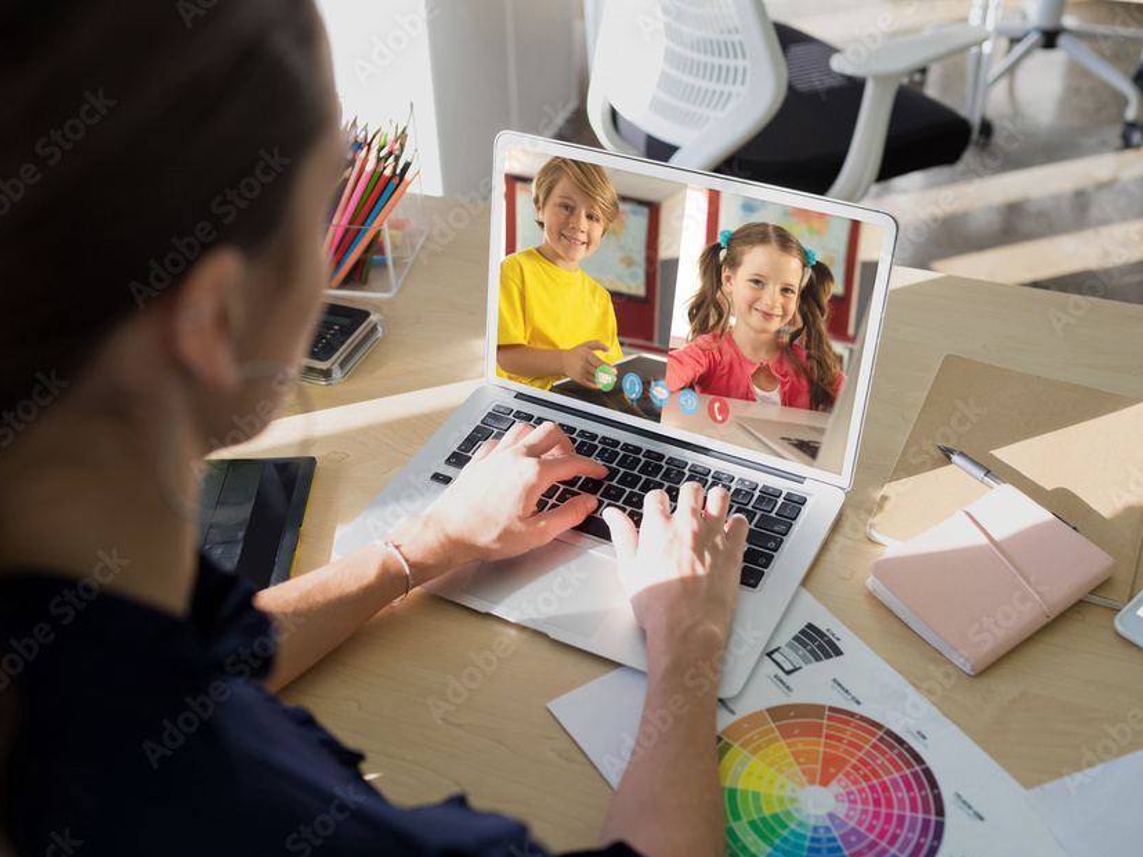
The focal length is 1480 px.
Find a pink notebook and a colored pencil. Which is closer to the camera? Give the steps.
Pink notebook: at (988, 577), depth ≈ 98.7 cm
Colored pencil: at (373, 228), depth ≈ 132.1 cm
Comparison: 98.7 < 132.1
Closer: pink notebook
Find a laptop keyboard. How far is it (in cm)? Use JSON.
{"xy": [640, 481], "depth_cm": 108.2}
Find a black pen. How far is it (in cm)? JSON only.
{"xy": [984, 474], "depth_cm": 107.6}
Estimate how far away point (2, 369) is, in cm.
66.8
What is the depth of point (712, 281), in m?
1.052
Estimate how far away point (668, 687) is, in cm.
92.9
